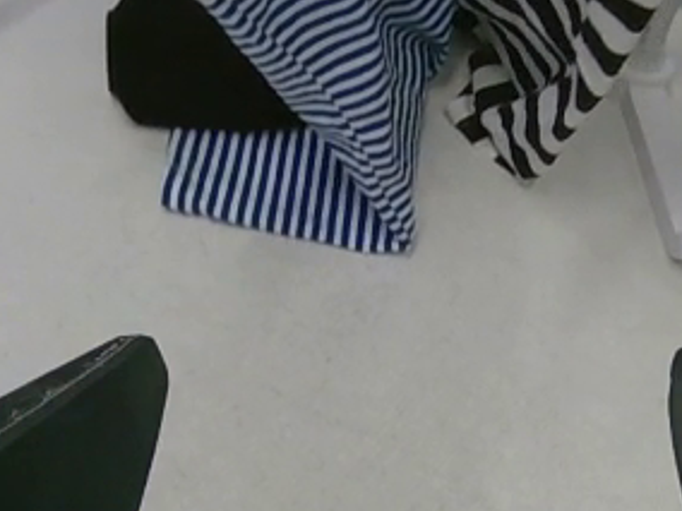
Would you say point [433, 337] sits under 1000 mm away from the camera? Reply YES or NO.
YES
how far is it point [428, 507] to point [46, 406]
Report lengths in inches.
~16.2 in
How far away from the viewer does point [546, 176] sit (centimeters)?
~64.9 cm
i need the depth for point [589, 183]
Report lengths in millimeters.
~648 mm
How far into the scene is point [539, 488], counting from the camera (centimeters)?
~51.1 cm
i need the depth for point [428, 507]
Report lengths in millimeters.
~501 mm
